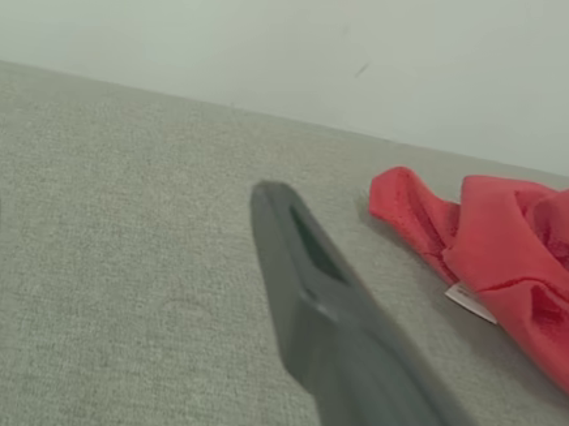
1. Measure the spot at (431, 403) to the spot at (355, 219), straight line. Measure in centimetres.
The vector from the spot at (431, 403) to the spot at (355, 219) has a length of 30.0 cm.
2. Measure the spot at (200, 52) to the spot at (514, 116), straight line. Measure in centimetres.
The vector from the spot at (200, 52) to the spot at (514, 116) has a length of 34.2 cm.
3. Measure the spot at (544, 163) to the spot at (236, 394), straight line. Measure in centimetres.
The vector from the spot at (544, 163) to the spot at (236, 394) has a length of 62.5 cm.
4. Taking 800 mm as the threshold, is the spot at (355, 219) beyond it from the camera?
no
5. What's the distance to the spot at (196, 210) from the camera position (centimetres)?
Looking through the camera, the spot at (196, 210) is about 32.5 cm away.
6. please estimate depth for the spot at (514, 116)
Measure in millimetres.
The estimated depth of the spot at (514, 116) from the camera is 743 mm.
